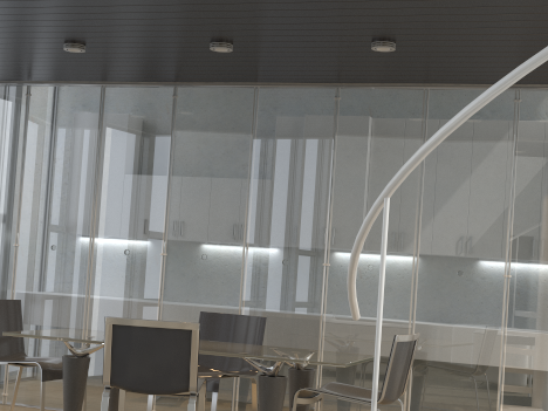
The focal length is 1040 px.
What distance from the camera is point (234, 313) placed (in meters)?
8.04

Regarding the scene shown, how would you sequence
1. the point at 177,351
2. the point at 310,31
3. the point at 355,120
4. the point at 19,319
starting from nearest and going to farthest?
the point at 177,351 < the point at 310,31 < the point at 19,319 < the point at 355,120

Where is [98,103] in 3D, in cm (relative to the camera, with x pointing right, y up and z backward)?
(-144, 84, -855)

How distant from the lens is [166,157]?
27.1 feet

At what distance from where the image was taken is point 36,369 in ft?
27.8

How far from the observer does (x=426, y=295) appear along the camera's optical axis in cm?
761

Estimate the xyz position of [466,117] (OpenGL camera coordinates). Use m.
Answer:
(0.52, 0.24, -2.81)

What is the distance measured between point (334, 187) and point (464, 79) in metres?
1.26

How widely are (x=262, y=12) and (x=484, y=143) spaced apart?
2.38 metres

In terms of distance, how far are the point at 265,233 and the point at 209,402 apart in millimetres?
1384

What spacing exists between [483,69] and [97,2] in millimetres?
2665

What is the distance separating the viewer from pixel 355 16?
5.86 metres

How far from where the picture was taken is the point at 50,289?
851 cm

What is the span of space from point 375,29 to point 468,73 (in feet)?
4.25

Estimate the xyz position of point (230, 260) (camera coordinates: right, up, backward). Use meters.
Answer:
(-0.34, -0.43, -8.08)

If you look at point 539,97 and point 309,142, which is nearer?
point 539,97

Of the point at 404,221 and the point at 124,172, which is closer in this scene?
the point at 404,221

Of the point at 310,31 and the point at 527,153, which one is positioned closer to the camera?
the point at 310,31

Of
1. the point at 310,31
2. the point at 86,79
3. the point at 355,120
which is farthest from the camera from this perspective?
the point at 86,79

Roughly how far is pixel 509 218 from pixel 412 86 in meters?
1.21

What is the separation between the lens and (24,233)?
8602 millimetres

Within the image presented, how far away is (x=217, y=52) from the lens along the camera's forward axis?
277 inches

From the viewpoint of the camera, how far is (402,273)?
25.2 feet
